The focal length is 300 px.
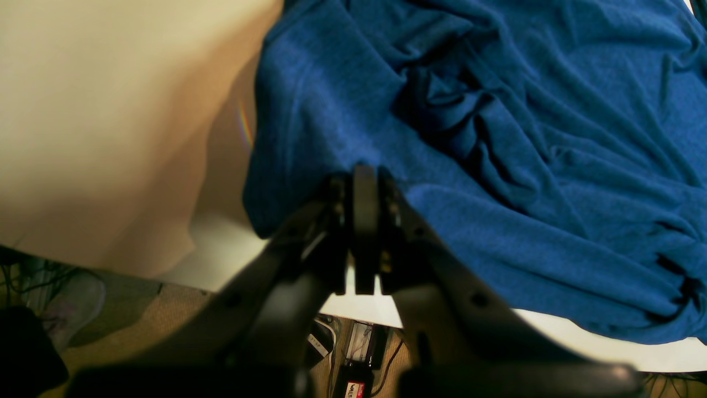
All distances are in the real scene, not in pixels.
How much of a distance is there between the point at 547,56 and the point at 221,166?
20.0 cm

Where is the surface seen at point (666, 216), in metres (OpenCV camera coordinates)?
(0.201, 0.010, 0.192)

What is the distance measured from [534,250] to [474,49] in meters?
0.12

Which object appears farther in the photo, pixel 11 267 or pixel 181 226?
pixel 11 267

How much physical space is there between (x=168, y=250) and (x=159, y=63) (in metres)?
0.09

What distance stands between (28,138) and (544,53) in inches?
10.87

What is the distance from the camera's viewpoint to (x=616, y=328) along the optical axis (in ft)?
0.65

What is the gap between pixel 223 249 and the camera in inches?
6.13

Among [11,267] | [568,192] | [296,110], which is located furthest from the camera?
[11,267]

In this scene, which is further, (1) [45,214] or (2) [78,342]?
(2) [78,342]

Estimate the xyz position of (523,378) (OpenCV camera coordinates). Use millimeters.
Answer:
(23, 25, 42)

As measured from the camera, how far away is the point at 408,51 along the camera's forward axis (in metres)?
0.15

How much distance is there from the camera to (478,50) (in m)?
0.17

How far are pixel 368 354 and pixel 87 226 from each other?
0.89 metres

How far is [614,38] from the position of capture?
0.643 feet

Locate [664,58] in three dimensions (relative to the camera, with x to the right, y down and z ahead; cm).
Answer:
(21.6, -10.2, 20.7)

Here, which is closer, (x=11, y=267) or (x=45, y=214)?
(x=45, y=214)

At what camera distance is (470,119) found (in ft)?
0.51

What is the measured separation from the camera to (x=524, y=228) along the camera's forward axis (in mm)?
164

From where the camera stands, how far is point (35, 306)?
0.68 meters

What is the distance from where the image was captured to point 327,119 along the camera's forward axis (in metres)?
0.13

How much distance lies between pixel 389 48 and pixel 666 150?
0.20 m

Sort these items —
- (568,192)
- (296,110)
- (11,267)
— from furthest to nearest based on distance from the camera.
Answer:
(11,267)
(568,192)
(296,110)
